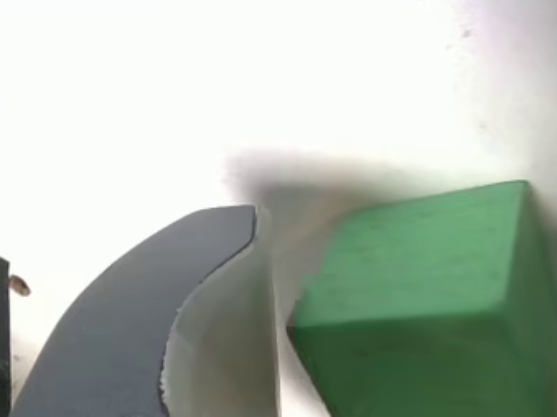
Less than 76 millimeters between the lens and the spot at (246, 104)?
No.
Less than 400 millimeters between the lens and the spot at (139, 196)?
Yes.
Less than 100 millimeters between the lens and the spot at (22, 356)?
No.
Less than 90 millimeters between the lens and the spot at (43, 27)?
No.
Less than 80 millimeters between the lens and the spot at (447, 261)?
No.
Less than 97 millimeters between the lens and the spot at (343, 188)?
No.
